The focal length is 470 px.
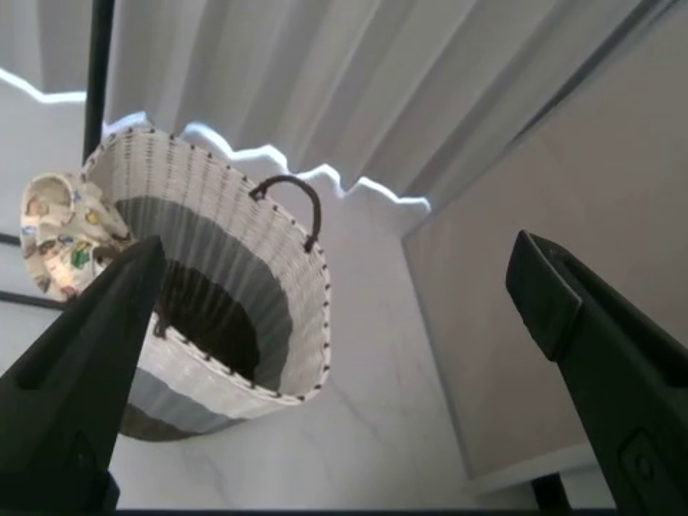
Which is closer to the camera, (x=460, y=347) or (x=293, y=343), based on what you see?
(x=293, y=343)

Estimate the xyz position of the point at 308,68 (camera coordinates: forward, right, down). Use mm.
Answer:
(1327, -103, -548)

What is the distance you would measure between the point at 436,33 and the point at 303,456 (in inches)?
44.80

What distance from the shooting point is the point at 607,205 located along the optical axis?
110.9 centimetres

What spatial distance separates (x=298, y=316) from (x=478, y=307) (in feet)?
2.236

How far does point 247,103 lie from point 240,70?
0.340 ft

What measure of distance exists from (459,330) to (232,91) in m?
0.960

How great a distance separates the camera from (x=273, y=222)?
81.7 cm

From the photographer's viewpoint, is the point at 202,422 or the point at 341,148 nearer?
the point at 202,422

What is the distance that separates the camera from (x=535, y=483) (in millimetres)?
1252

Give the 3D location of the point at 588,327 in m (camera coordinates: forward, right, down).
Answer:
(0.159, 0.080, 0.023)

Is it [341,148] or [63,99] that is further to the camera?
[341,148]

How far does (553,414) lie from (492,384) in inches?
6.95

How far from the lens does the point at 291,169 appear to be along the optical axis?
1.590m

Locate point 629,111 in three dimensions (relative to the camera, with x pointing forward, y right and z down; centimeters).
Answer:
(113.1, 66.4, -34.3)

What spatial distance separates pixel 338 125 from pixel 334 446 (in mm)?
965

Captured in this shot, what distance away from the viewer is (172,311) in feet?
3.332

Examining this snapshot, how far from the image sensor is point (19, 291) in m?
0.933

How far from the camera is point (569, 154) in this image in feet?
4.036

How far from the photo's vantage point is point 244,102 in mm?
1367

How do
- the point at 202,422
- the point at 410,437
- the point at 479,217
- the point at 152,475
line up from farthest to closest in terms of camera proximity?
the point at 479,217 > the point at 410,437 > the point at 152,475 > the point at 202,422

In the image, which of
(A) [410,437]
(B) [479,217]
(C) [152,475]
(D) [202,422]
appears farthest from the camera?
(B) [479,217]

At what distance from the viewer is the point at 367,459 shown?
3.628 ft
